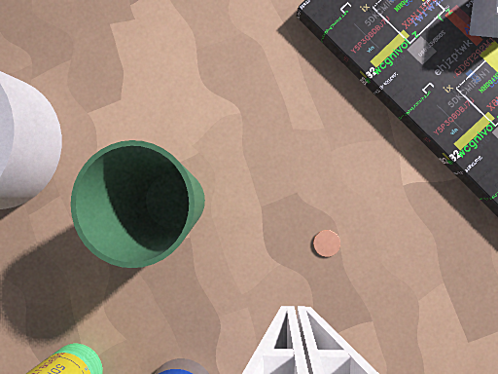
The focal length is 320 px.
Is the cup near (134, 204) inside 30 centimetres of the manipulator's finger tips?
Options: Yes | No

Yes

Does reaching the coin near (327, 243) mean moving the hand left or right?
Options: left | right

right

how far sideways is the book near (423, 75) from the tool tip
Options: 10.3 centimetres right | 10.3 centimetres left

10.3 centimetres right

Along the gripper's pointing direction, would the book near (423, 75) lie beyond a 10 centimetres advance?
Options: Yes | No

Yes

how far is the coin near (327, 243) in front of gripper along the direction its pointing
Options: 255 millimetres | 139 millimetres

139 millimetres

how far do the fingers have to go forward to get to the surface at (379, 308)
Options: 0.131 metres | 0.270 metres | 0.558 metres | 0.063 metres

0.131 metres

